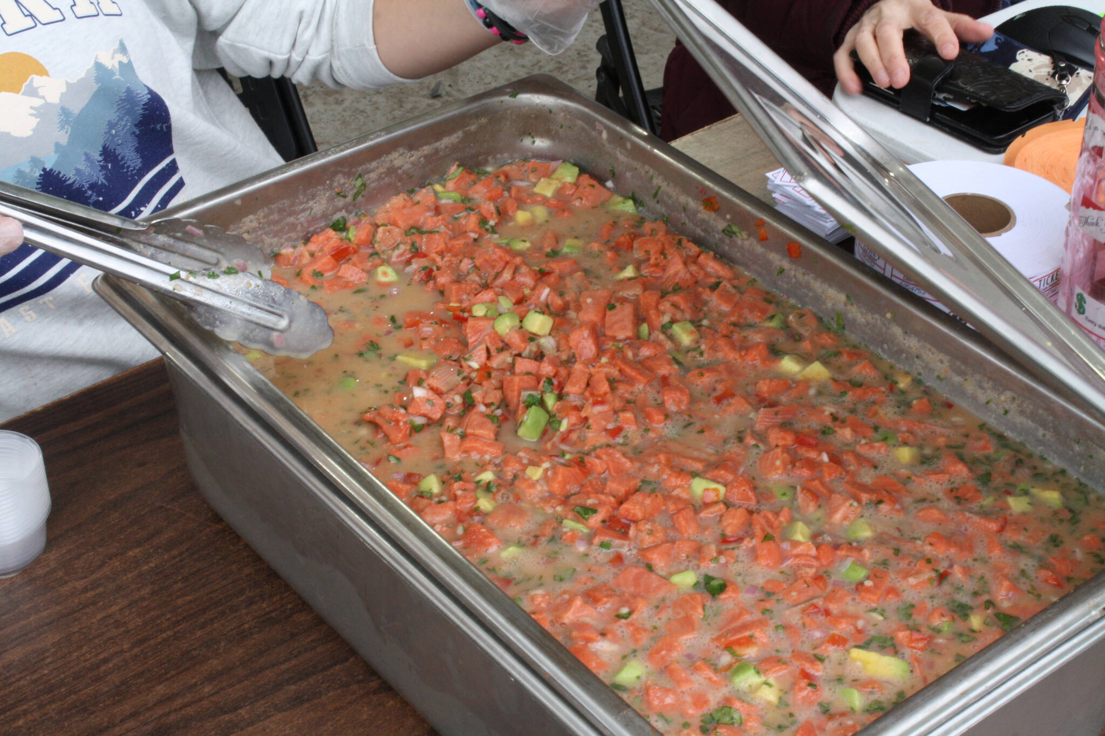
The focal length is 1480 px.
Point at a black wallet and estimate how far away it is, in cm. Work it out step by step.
Location: (967, 96)
Opposite edges: (857, 67), (1057, 118)
Apparent size = √((1057 - 857)² + (118 - 67)²) = 206 px
True size ≈ 17.8 cm
Depth = focal length × true size / apparent size = 1480 × 17.8 / 206 = 127.9 cm
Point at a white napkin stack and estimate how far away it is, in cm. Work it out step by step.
Location: (802, 206)
Opposite edges: (767, 174), (840, 241)
Apparent size = √((840 - 767)² + (241 - 174)²) = 99 px
True size ≈ 7.9 cm
Depth = focal length × true size / apparent size = 1480 × 7.9 / 99 = 118.1 cm
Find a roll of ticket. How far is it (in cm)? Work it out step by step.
Location: (997, 219)
Opposite edges: (858, 241), (1065, 225)
Apparent size = √((1065 - 858)² + (241 - 225)²) = 208 px
True size ≈ 15.4 cm
Depth = focal length × true size / apparent size = 1480 × 15.4 / 208 = 109.6 cm
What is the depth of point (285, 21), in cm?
130.4
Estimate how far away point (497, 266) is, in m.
1.23
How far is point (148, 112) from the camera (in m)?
1.23
